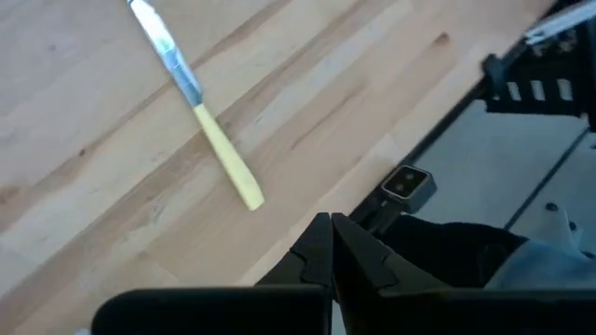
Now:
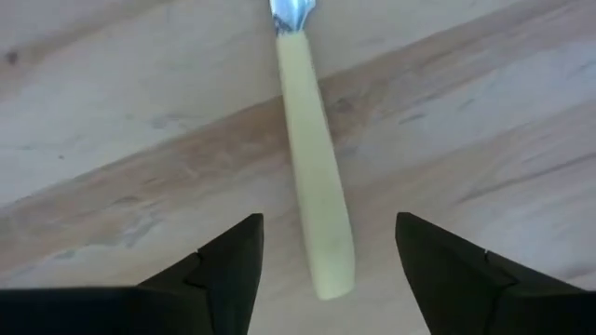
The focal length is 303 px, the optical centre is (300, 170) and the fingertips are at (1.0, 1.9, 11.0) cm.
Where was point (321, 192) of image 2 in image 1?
[232, 161]
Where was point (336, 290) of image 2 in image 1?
[257, 203]
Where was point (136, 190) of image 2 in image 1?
[151, 193]
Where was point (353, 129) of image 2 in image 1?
[236, 133]
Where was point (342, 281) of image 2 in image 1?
[257, 198]
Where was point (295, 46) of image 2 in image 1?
[201, 110]
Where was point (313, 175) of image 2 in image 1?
[226, 155]
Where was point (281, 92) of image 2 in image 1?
[201, 128]
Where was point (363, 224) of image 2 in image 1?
[257, 171]
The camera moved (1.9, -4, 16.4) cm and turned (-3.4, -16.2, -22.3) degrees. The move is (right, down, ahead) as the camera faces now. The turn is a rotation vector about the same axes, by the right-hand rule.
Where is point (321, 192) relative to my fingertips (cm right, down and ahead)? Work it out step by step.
In image 1: (232, 161)
Lens distortion: small
Corrected for the turn = (232, 161) rotated by (3.4, 16.2, 22.3) degrees = (328, 135)
Shift in y = 135 − 192 = -57 px
Pixels from centre = 135 − 170 = -35 px
Depth = (focal length × move down − pixels from centre × move ahead) ÷ shift = (303 × (-4) − (-35) × 16.4) ÷ (-57) = (-1212 − (-574)) ÷ (-57) = -638 ÷ (-57) = 11.2 cm
Right of the camera = (x − centre x) × depth ÷ focal length = (321 − 300) × 11.2 ÷ 303 = 0.8 cm
Down from the camera = (y − centre y) × depth ÷ focal length = (192 − 170) × 11.2 ÷ 303 = 0.8 cm
From the fingertips = (right, down, depth) − fingertips = (0.8, 0.8, 11.2) − (1.0, 1.9, 11.0) = (-0.2, -1.1, 0.2) cm
Between the fingers? maybe
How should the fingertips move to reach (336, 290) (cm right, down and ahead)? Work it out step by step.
In image 1: (257, 203)
Lens distortion: small
Corrected for the turn = (257, 203) rotated by (3.4, 16.2, 22.3) degrees = (335, 183)
Shift in y = 183 − 290 = -107 px
Pixels from centre = 183 − 170 = 13 px
Depth = (focal length × move down − pixels from centre × move ahead) ÷ shift = (303 × (-4) − 13 × 16.4) ÷ (-107) = (-1212 − 213.2) ÷ (-107) = -1425.2 ÷ (-107) = 13.3 cm
Right of the camera = (x − centre x) × depth ÷ focal length = (336 − 300) × 13.3 ÷ 303 = 1.6 cm
Down from the camera = (y − centre y) × depth ÷ focal length = (290 − 170) × 13.3 ÷ 303 = 5.3 cm
From the fingertips = (right, down, depth) − fingertips = (1.6, 5.3, 13.3) − (1.0, 1.9, 11.0) = (0.6, 3.4, 2.3) cm
Between the fingers? no
